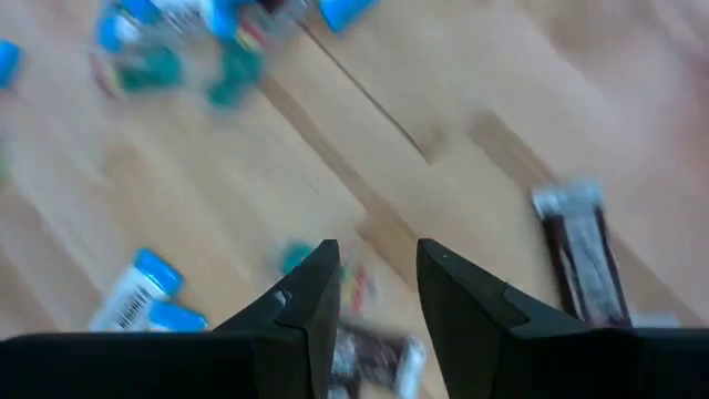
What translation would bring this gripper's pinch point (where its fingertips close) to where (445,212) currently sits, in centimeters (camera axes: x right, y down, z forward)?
(4.1, -1.0, 9.0)

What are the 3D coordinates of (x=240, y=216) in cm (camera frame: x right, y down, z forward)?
(-6.9, 1.3, 22.4)

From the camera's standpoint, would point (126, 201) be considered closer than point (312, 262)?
No

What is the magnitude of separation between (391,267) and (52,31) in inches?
11.12

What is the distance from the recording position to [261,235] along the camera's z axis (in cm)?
22.2

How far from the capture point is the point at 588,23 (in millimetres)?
183

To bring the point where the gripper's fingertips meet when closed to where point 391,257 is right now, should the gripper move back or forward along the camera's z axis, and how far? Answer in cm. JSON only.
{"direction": "forward", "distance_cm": 9.7}

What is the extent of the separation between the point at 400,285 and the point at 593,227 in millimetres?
102

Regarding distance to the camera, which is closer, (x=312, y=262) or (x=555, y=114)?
(x=312, y=262)

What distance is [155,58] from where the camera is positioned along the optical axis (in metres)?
0.226

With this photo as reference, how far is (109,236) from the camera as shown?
24.4 cm

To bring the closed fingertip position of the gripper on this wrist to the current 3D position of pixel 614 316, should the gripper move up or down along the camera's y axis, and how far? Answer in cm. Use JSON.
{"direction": "down", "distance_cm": 4.0}

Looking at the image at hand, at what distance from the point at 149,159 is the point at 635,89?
0.283 m

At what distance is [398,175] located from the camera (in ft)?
0.670

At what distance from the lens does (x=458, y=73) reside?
0.196 m

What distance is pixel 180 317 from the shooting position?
22.4 cm

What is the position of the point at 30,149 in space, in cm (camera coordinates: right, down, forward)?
(-23.0, -3.4, 25.6)

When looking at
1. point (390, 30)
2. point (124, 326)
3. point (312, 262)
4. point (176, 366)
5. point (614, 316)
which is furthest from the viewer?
point (124, 326)

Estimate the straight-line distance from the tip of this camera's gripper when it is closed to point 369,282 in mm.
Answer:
104

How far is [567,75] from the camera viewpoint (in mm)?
185

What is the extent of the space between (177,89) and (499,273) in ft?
0.734

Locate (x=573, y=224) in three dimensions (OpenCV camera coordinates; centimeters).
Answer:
(11.1, 1.4, 18.0)

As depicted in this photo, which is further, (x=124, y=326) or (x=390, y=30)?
(x=124, y=326)

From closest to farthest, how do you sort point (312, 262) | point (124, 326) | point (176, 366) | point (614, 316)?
1. point (176, 366)
2. point (312, 262)
3. point (614, 316)
4. point (124, 326)

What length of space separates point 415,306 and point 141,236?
18.3 cm

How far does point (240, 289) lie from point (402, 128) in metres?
0.139

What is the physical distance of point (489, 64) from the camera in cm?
19.3
